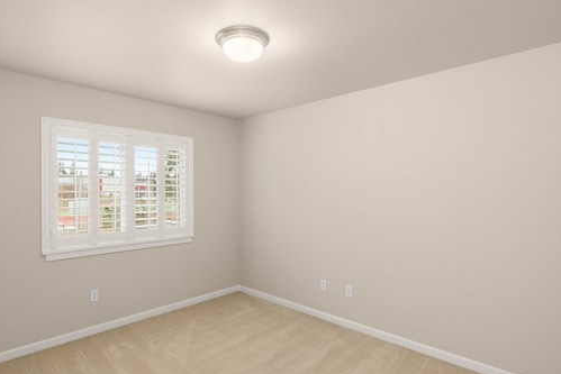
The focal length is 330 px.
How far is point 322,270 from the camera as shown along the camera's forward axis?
3.72 meters

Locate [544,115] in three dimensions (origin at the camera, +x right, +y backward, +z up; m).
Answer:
(1.82, -2.45, 0.49)

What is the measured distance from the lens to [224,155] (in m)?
4.44

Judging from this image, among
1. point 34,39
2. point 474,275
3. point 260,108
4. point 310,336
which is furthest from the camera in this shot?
point 260,108

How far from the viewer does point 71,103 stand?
3004 mm

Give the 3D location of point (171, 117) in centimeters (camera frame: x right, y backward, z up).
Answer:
(-128, -383, 81)

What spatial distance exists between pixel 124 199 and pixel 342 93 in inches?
99.4

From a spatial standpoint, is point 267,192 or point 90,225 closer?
point 90,225

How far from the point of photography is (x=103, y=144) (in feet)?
10.5

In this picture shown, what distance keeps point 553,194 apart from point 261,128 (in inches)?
118

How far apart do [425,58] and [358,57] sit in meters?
0.52

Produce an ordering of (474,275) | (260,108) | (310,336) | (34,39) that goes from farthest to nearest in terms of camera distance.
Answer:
(260,108) > (310,336) > (474,275) > (34,39)

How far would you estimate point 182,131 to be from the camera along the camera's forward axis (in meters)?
3.94

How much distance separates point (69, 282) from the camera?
117 inches

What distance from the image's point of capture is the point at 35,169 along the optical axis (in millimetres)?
2761

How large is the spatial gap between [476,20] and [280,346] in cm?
287

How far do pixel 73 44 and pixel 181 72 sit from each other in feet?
2.69

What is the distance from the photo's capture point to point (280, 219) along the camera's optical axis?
13.6 feet

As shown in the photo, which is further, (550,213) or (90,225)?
(90,225)

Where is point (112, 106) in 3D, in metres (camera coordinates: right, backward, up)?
(-1.71, -3.30, 0.82)

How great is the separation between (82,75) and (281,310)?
318cm

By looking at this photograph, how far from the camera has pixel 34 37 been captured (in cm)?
211

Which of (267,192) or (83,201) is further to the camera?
(267,192)
